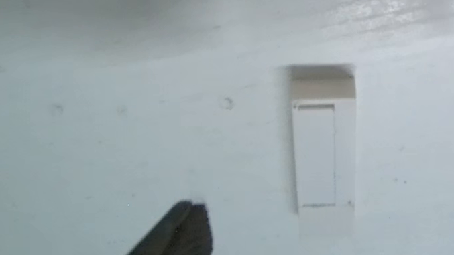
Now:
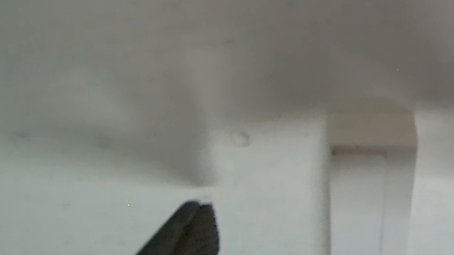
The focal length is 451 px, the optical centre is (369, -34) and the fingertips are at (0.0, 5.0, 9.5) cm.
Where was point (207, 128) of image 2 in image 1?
[200, 95]
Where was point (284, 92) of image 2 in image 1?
[258, 65]
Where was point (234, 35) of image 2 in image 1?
[220, 22]
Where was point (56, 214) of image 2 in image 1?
[81, 172]
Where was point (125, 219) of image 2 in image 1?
[135, 174]
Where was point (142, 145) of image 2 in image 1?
[150, 111]
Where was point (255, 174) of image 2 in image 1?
[237, 132]
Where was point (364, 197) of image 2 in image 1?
[320, 145]
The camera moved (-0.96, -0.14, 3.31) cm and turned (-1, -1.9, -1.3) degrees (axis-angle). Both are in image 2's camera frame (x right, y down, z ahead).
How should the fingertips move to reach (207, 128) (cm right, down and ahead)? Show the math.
Same point in image 1: (200, 95)
Lens distortion: small
With the camera's turn undone = (200, 95) rotated by (1, 1.9, 1.3) degrees = (215, 81)
Parallax in y = 81 - 128 = -47 px
Pixels from centre = 81 - (-34) = 115 px
Depth = (focal length * move down - pixels from centre * move ahead) / parallax = (451 * (-0.14) - 115 * 3.31) / (-47) = (-63.14 - 380.65) / (-47) = -443.79 / (-47) = 9.4 cm
Right of the camera ≈ -3.4 cm
Down from the camera ≈ 3.2 cm
Offset = (right, down, depth) - fingertips = (-3.4, 3.2, 9.4) - (0.0, 5.0, 9.5) = (-3.4, -1.8, -0.1) cm
If I closed now, would that point be between the fingertips? maybe
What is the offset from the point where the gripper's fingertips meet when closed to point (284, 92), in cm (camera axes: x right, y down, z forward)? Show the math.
Same point in image 1: (258, 65)
Lens distortion: small
With the camera's turn undone = (258, 65) rotated by (1, 1.9, 1.3) degrees = (272, 54)
Parallax in y = 54 - 92 = -38 px
Pixels from centre = 54 - (-34) = 88 px
Depth = (focal length * move down - pixels from centre * move ahead) / parallax = (451 * (-0.14) - 88 * 3.31) / (-38) = (-63.14 - 291.28) / (-38) = -354.42 / (-38) = 9.3 cm
Right of the camera = (x - centre x) * depth / focal length = (284 - 369) * 9.3 / 451 = -1.8 cm
Down from the camera = (y - centre y) * depth / focal length = (92 - (-34)) * 9.3 / 451 = 2.6 cm
Offset = (right, down, depth) - fingertips = (-1.8, 2.6, 9.3) - (0.0, 5.0, 9.5) = (-1.8, -2.4, -0.2) cm
If I closed now, would that point be between the fingertips? no
